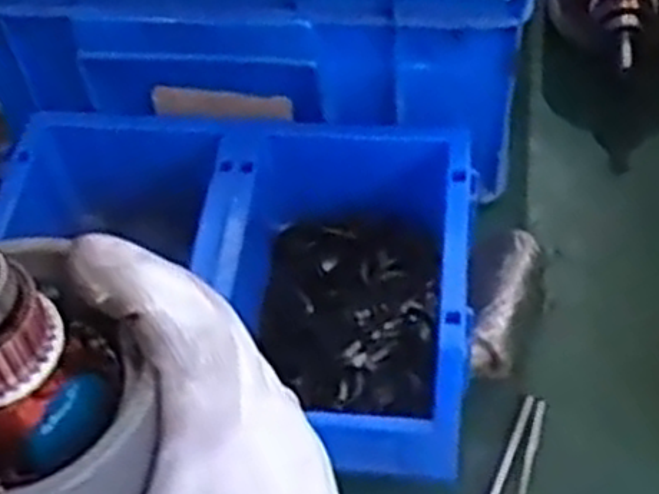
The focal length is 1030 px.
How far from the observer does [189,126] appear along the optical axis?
50.1 centimetres

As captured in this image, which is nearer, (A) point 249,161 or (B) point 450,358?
(B) point 450,358

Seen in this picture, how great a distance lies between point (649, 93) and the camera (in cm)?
57.7

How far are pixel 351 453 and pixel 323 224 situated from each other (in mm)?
129

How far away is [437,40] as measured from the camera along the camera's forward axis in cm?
45.5

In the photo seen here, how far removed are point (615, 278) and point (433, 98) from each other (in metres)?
0.131

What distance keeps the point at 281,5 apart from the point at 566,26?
214 mm

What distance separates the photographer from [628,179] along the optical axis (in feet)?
1.805

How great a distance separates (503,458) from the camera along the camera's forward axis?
0.450 meters

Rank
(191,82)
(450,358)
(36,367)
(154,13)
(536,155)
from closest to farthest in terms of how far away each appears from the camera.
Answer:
1. (36,367)
2. (450,358)
3. (154,13)
4. (191,82)
5. (536,155)

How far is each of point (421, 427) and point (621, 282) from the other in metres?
0.148

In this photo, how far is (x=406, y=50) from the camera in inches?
18.07

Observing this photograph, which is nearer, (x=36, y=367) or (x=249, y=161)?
(x=36, y=367)

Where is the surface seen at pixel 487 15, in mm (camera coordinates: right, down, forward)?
(67, -99, 436)

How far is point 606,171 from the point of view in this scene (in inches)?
21.88

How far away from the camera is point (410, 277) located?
0.505 metres

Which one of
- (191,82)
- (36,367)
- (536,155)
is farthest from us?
(536,155)

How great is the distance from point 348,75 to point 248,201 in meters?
0.074

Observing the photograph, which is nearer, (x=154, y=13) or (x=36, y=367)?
(x=36, y=367)

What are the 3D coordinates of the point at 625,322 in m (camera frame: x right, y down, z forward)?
(0.143, 0.037, 0.498)

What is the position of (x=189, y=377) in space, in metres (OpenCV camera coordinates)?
(-0.034, 0.032, 0.255)

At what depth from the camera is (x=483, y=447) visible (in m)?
0.453

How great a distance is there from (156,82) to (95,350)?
0.241m
